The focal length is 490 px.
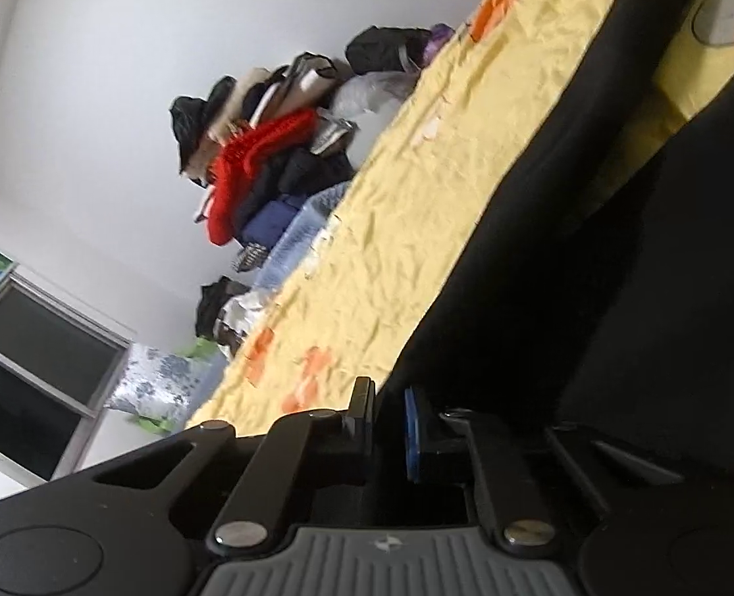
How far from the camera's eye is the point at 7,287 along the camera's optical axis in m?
2.692

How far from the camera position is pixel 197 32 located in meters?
2.243

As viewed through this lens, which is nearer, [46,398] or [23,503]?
[23,503]

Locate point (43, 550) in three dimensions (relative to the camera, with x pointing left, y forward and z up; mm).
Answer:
(41, 46, -32)

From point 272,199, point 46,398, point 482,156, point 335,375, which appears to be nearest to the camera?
point 482,156

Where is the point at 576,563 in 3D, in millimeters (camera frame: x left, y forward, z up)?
(-26, 52, -34)

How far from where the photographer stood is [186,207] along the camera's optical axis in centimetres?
287.4

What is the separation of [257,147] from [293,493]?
6.526 ft

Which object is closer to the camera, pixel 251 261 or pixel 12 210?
pixel 251 261

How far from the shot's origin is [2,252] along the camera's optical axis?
2768mm

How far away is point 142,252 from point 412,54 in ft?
7.238

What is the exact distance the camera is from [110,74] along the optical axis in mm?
2385

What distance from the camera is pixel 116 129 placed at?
2587 millimetres

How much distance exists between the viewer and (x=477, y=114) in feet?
1.158

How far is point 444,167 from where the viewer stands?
14.65 inches

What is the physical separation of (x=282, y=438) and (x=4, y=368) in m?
3.227

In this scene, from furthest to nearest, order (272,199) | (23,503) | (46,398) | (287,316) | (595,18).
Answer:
(46,398), (272,199), (287,316), (595,18), (23,503)

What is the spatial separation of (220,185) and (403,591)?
210.4 cm

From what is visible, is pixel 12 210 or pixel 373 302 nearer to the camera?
pixel 373 302

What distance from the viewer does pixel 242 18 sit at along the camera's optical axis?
2199mm

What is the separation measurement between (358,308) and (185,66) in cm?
253.7

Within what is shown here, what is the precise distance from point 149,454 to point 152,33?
2875 mm

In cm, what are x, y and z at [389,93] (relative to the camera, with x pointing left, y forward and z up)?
(-8.8, 193.5, 86.0)
